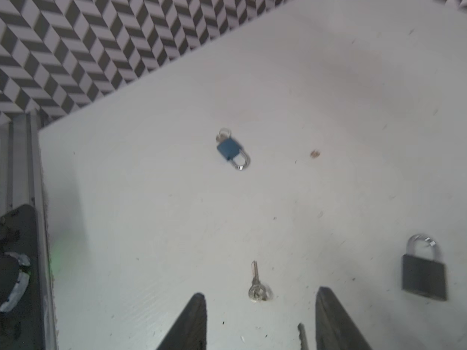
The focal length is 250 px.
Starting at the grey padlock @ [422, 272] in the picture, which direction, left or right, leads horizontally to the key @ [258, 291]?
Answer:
left
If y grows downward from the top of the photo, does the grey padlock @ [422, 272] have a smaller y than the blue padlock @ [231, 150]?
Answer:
no
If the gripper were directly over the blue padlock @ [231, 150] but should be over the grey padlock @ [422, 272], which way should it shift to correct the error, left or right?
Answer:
right
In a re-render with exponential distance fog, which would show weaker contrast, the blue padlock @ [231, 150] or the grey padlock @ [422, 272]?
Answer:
the blue padlock
